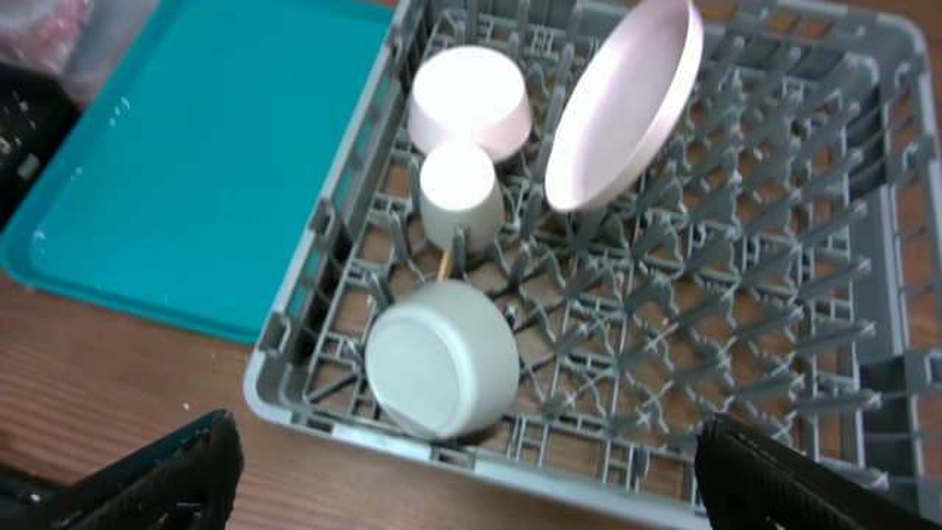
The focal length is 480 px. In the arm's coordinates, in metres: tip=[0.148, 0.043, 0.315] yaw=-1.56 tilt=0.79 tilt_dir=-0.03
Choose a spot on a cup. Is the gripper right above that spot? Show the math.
Cup: at (443, 365)
Where the gripper would land: (454, 440)
Gap right in the picture ≈ -0.009 m
Gap up in the picture ≈ 0.044 m
Picture right, in the arm's axes = (cos(yaw), sin(yaw)) = (cos(-1.56), sin(-1.56)) = (0.011, -1.000)
Picture up, in the arm's axes = (-sin(yaw), cos(yaw)) = (1.000, 0.011)
Move = gap right × picture right + gap up × picture up = -0.009 × (0.011, -1.000) + 0.044 × (1.000, 0.011) = (0.044, 0.009) m
Goal = tip + move = (0.148, 0.043) + (0.044, 0.009) = (0.192, 0.052) m
Distance to move = √(0.044² + 0.009²) = 0.045 m
Lined up (within 0.02 m)? 0.045 ≥ 0.02, so no
